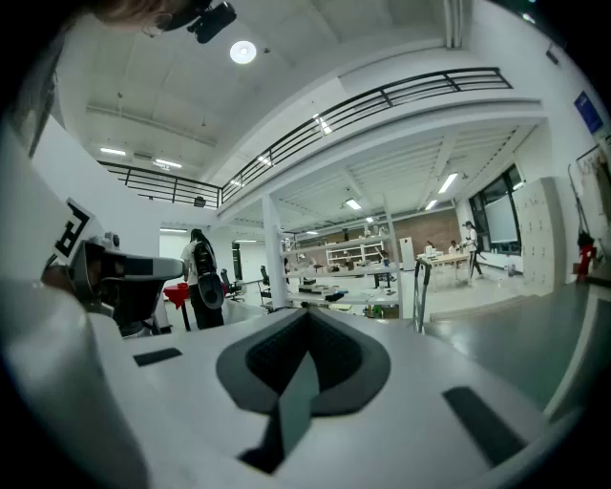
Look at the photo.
1. how about the person at <198, 308>, is it farther than 0.87 m from the camera
yes
2. Give me the depth of the surface at <255, 272>. (in m)
6.69 m
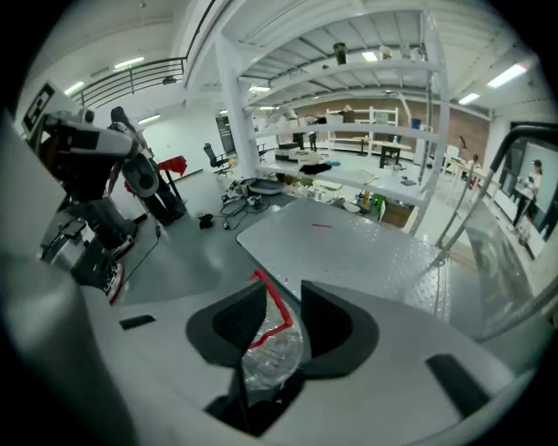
3. how about the surface at <292, 246>, is it farther than 1 m from the camera
no
4. Give me the depth of the surface at <377, 196>. (in m)
1.15 m
